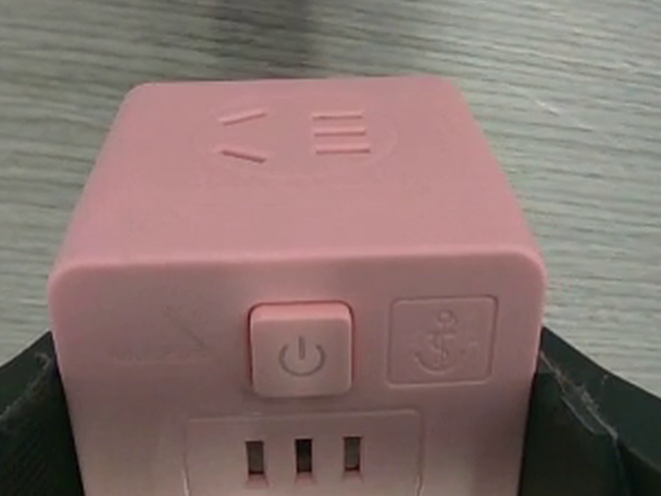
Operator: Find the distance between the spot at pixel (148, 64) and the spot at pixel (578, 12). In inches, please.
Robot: roughly 3.9 in
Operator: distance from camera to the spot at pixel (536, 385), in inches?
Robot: roughly 4.4 in
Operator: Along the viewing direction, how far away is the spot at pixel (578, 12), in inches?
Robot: roughly 7.7 in
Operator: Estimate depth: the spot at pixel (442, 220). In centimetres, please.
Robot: roughly 10.4 cm
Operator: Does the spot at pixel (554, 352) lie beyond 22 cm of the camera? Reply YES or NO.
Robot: NO
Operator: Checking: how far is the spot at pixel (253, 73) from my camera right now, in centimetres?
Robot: roughly 19.3 cm
